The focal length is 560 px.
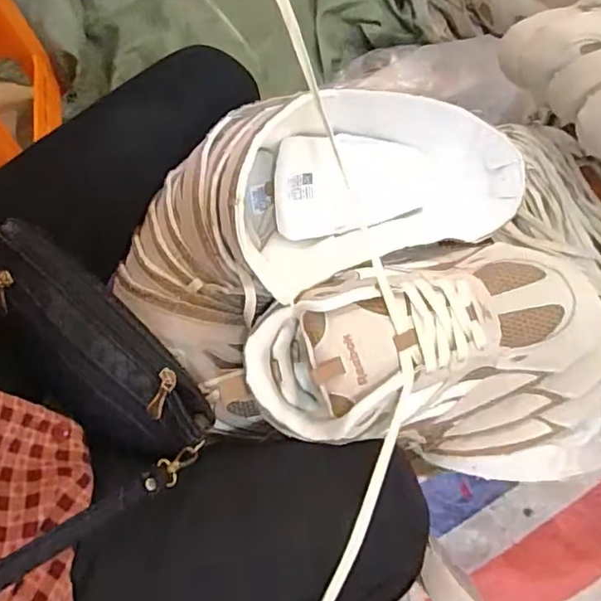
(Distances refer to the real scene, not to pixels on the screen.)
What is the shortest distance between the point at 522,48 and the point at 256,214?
311 mm

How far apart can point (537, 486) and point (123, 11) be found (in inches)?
39.00

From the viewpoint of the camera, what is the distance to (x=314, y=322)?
394 millimetres

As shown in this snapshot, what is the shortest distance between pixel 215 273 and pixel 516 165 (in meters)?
0.256

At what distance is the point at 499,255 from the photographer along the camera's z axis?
0.426 m

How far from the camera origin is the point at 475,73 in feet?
2.700

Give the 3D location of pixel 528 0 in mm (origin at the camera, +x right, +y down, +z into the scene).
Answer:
(236, -315, 557)

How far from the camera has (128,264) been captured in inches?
18.48

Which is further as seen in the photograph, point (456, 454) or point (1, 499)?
point (456, 454)

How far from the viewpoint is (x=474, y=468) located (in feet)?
1.519

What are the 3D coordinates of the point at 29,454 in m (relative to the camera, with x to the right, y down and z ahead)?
(-0.186, 0.101, 0.384)

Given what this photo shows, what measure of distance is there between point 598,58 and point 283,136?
0.275 meters

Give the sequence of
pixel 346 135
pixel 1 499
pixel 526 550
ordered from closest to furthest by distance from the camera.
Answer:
pixel 1 499, pixel 346 135, pixel 526 550

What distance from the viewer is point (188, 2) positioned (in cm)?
92.8

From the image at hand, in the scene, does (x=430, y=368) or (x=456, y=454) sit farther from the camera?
(x=456, y=454)

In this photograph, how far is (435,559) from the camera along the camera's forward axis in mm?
504

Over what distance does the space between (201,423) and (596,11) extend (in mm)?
506

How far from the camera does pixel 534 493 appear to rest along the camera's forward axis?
2.604 ft

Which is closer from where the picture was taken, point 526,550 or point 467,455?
point 467,455

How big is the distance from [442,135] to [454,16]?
659mm

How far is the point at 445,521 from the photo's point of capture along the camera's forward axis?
2.509 feet

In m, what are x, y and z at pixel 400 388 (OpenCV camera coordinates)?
(0.064, 0.053, 0.386)

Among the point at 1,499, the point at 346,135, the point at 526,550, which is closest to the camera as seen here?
the point at 1,499
